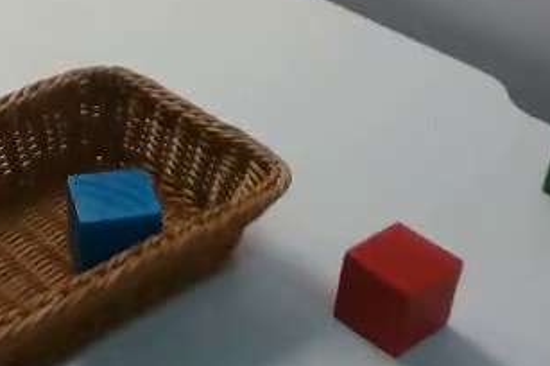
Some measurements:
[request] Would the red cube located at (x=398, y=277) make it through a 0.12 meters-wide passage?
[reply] yep
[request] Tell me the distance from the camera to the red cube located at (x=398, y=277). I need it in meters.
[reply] about 0.613 meters
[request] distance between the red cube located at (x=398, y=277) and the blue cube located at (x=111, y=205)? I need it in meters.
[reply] about 0.168 meters
